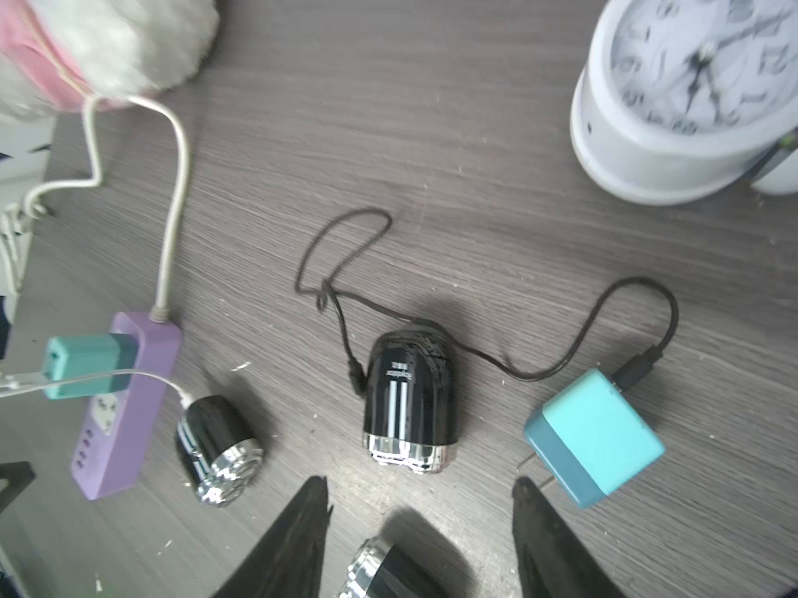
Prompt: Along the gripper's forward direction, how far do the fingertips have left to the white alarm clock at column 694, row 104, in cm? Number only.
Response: 8.0

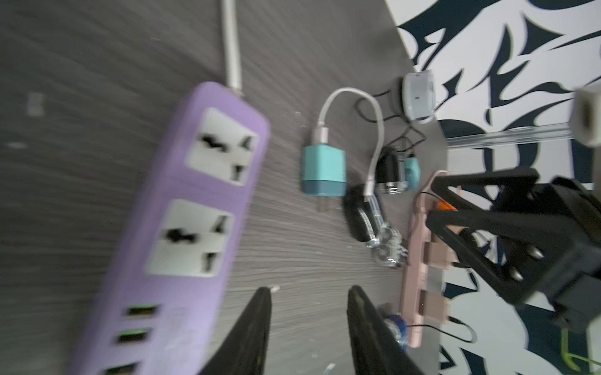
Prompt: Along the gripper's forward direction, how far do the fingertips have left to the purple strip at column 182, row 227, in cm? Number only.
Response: 2.1

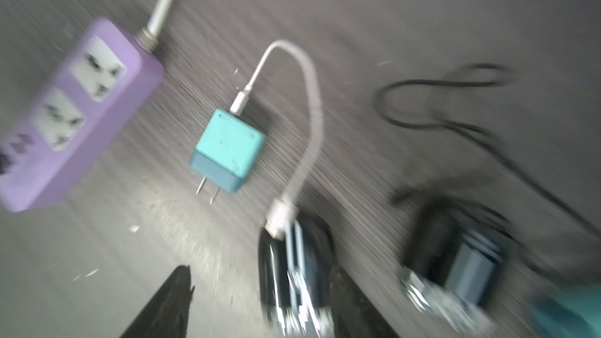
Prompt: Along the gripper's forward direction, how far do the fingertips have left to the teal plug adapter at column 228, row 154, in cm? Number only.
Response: 7.7

